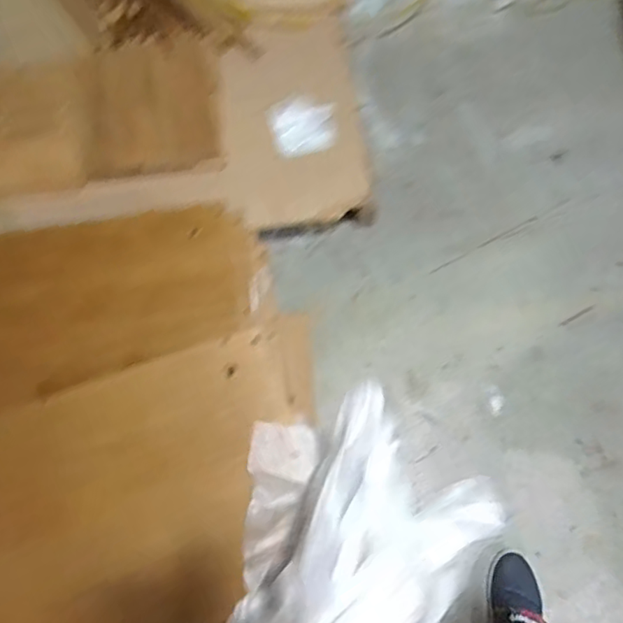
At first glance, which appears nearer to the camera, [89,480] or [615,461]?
[89,480]

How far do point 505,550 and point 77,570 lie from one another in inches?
30.01

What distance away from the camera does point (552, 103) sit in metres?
1.49

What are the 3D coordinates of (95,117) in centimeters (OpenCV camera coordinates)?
(-45.3, -40.6, 117.2)

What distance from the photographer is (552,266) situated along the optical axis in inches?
49.60

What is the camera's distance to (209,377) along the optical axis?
2.652ft

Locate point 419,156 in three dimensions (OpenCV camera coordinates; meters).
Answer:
(0.270, -0.384, 1.391)

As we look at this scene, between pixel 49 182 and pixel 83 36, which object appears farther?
pixel 83 36

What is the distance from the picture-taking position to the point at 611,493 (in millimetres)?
1108

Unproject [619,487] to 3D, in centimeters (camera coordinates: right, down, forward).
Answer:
(61.0, 34.7, 110.8)

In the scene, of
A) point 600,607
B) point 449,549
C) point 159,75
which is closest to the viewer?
point 449,549

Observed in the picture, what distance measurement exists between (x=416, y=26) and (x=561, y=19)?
37.0cm

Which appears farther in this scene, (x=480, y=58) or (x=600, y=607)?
(x=480, y=58)

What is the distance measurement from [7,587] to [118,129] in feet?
2.84

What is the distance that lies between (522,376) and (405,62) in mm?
824

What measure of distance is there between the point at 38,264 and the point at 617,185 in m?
1.26

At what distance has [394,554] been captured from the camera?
1.956 feet

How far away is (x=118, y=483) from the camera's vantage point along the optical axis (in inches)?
29.15

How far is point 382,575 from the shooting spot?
57.7 cm

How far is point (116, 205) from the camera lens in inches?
45.69

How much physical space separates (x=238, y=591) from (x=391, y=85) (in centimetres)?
118.7

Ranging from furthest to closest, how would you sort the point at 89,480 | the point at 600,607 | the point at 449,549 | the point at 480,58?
the point at 480,58
the point at 600,607
the point at 89,480
the point at 449,549

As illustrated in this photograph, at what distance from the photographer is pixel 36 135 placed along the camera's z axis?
1.17m
